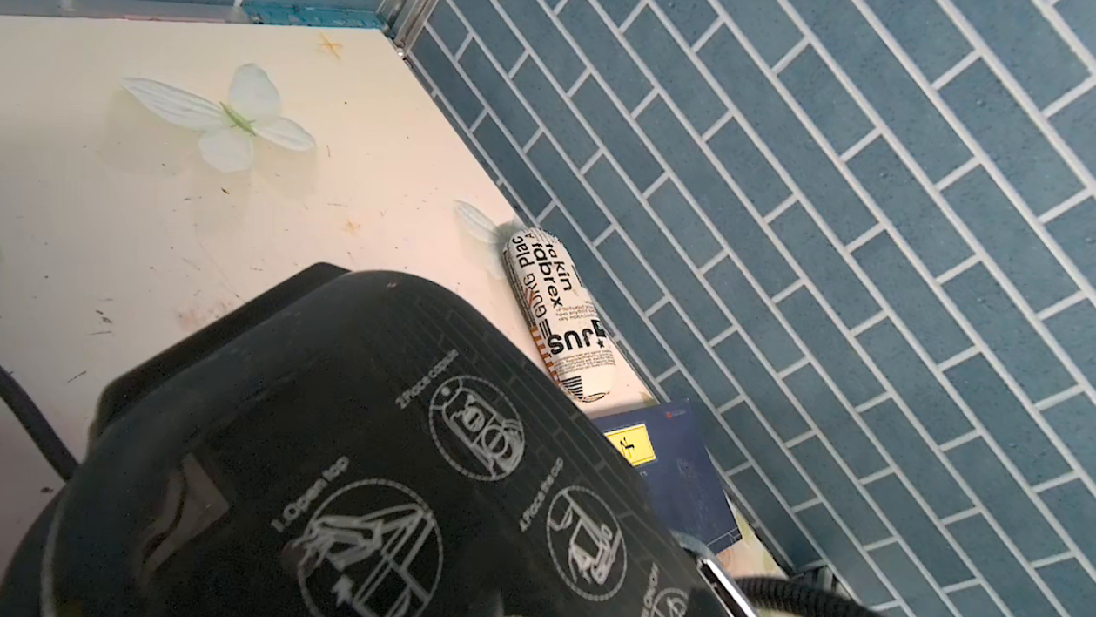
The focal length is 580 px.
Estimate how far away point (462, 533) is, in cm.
9.8
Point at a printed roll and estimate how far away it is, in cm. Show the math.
Location: (573, 340)
Edge pixels: (519, 233), (601, 397)
Size in pixels = √((601 − 519)² + (397 − 233)²) = 183 px
Real size ≈ 15.2 cm
Depth = focal length × real size / size in pixels = 580 × 15.2 / 183 = 48.2 cm
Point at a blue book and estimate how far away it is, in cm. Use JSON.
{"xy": [654, 434], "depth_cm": 53.0}
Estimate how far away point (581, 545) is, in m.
0.11
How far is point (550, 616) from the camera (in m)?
0.10
